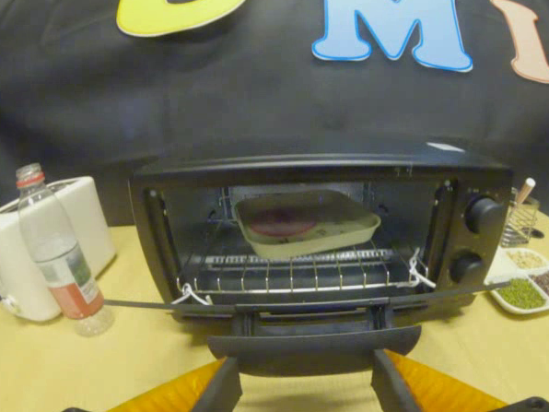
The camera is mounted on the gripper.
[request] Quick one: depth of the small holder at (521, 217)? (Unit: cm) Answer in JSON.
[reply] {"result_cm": 38.0}
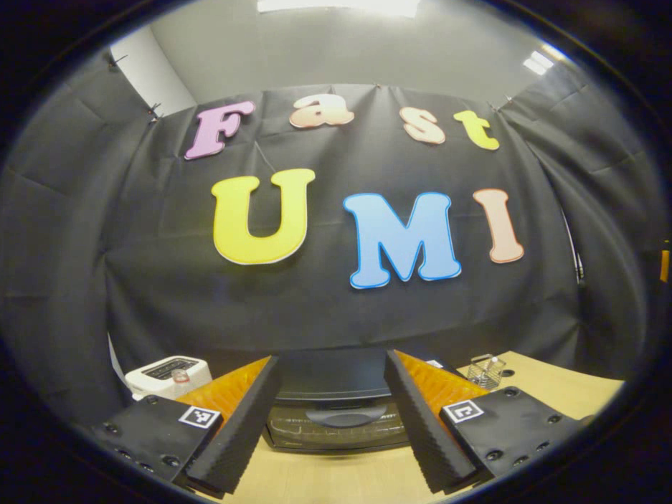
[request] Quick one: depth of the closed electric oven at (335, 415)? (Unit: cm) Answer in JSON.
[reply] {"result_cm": 25.4}
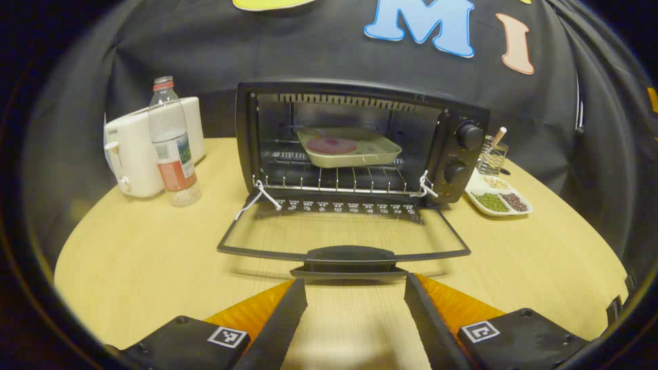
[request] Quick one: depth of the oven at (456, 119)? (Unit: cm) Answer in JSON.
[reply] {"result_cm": 24.7}
